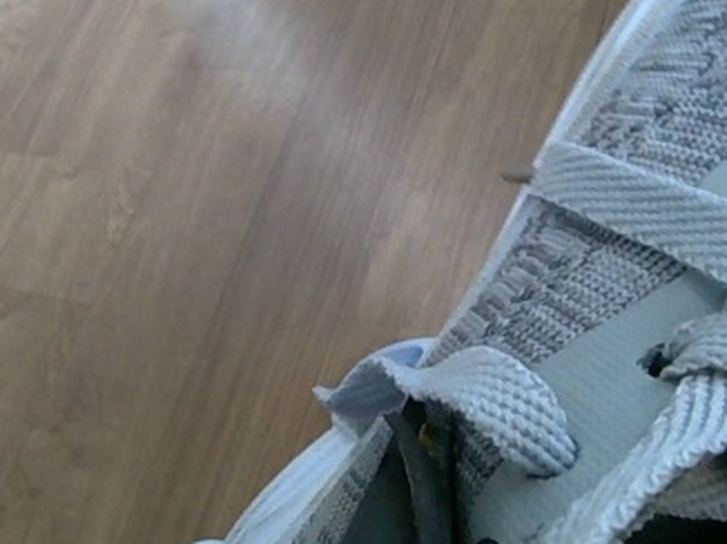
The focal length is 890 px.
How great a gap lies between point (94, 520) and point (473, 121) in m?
0.406

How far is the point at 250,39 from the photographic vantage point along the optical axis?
2.622 feet

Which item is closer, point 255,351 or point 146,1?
point 255,351

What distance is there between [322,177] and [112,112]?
22.9 centimetres

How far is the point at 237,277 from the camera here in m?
0.686

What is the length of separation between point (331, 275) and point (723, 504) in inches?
22.60

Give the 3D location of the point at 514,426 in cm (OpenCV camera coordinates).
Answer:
(1.3, 1.3, 7.8)

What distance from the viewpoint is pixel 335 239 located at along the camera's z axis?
675 mm

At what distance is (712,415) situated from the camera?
0.072 m

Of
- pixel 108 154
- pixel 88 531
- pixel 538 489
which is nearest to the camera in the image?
pixel 538 489

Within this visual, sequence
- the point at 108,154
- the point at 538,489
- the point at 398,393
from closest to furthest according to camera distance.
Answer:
the point at 538,489
the point at 398,393
the point at 108,154

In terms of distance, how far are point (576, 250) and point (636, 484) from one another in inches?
1.26

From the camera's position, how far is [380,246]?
26.05 inches

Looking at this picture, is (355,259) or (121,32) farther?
(121,32)

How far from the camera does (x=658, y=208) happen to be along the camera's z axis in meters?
0.088

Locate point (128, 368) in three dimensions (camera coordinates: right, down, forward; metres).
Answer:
(-0.178, 0.073, 0.677)

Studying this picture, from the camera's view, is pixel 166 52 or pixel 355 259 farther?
pixel 166 52

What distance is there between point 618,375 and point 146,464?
0.599 meters

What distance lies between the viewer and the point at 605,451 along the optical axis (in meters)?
0.077

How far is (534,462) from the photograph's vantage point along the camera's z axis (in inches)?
3.01

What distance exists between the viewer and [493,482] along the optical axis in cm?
7.9

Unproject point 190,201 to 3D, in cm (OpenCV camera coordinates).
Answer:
(-14.2, -5.8, 73.1)
